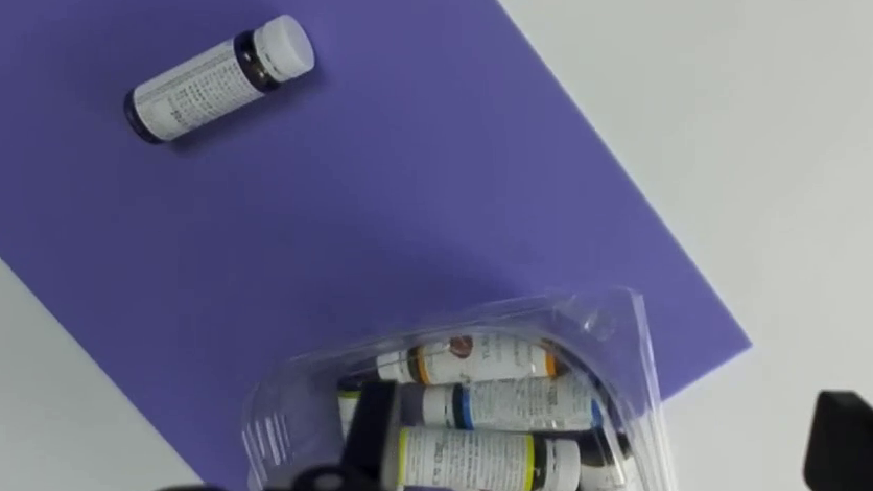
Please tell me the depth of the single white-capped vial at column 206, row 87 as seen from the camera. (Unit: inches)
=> ~11.8 inches
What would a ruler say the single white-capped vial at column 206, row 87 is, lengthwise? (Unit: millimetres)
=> ~81 millimetres
